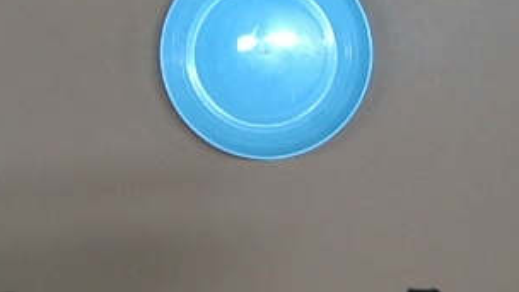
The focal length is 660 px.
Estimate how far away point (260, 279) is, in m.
0.633
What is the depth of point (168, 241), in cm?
63.3
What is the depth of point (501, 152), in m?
0.644
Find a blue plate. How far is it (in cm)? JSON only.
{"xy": [268, 35], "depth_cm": 63.5}
